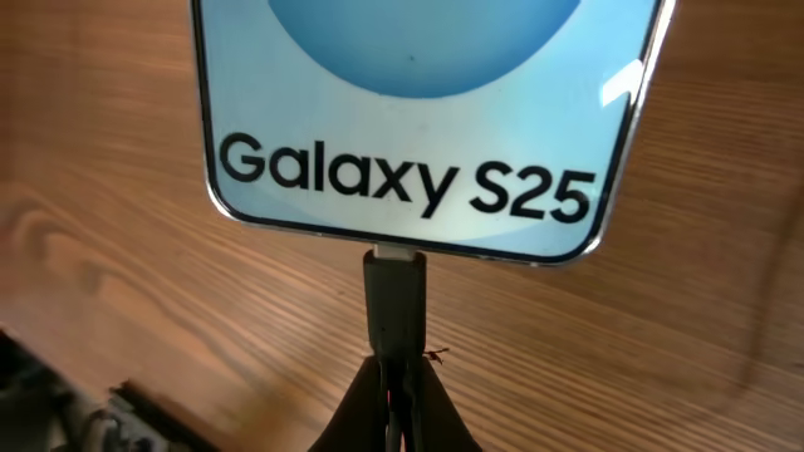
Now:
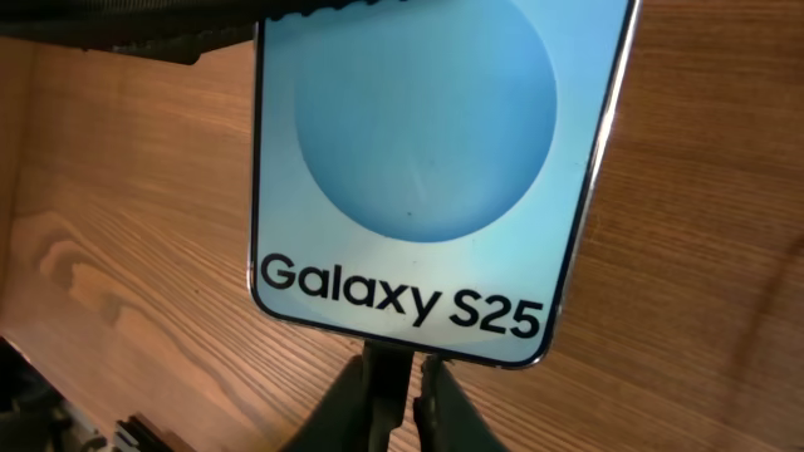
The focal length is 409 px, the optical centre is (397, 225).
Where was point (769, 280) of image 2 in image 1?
[775, 197]
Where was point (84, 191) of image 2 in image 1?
[48, 156]
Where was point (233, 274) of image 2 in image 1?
[214, 232]
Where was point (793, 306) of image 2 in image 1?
[799, 223]
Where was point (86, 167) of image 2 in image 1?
[47, 130]
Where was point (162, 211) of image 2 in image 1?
[133, 171]
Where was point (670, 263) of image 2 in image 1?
[671, 186]
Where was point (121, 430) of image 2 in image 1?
[115, 396]
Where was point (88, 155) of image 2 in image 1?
[48, 116]
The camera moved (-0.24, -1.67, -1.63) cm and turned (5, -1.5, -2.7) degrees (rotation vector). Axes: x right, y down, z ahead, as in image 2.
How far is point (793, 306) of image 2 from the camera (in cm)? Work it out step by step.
In image 1: (799, 223)
Lens distortion: small
With the camera's turn undone = (799, 223) rotated by (-5, 1.5, 2.7) degrees = (822, 279)
Parallax in x = 822 − 793 = 29 px
Pixels from centre = 822 − 397 = 425 px
Depth = (focal length × move right − pixels from centre × move ahead) / parallax = (409 × (-0.24) − 425 × (-1.63)) / 29 = (-98.16 − (-692.75)) / 29 = 594.59 / 29 = 20.5 cm
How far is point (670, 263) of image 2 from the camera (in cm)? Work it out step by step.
In image 1: (671, 186)
Lens distortion: small
With the camera's turn undone = (671, 186) rotated by (-5, 1.5, 2.7) degrees = (687, 235)
Parallax in y = 235 − 263 = -28 px
Pixels from centre = 235 − 225 = 10 px
Depth = (focal length × move down − pixels from centre × move ahead) / parallax = (409 × (-1.67) − 10 × (-1.63)) / (-28) = (-683.03 − (-16.3)) / (-28) = -666.73 / (-28) = 23.8 cm
